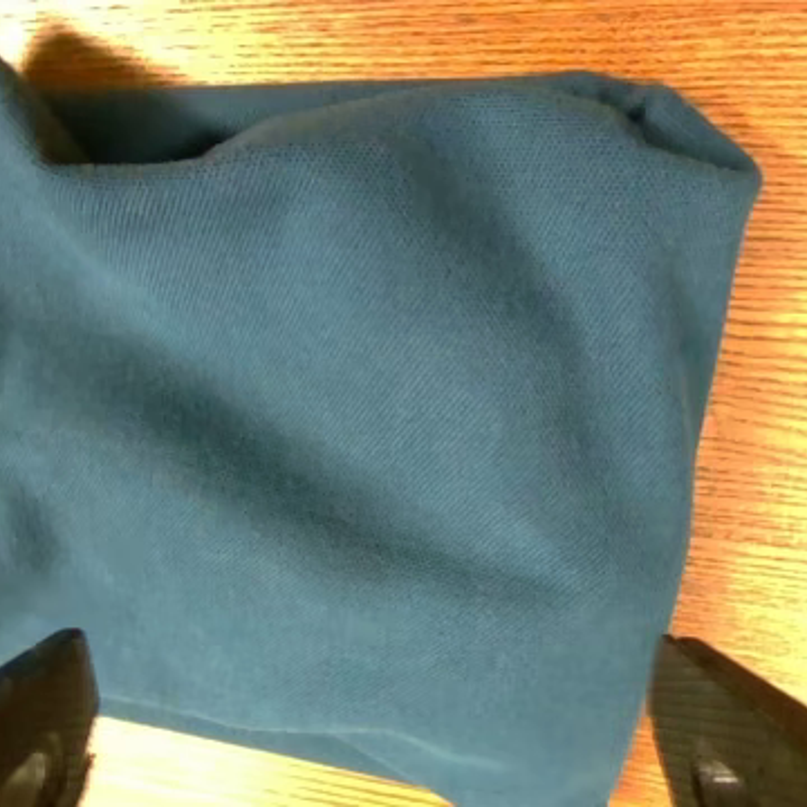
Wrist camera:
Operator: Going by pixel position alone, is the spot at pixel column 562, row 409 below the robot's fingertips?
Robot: no
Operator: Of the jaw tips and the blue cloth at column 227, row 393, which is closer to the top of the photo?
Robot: the blue cloth at column 227, row 393
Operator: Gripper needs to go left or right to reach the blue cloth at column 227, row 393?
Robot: left
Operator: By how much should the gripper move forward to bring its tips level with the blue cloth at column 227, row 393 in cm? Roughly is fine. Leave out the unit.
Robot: 9
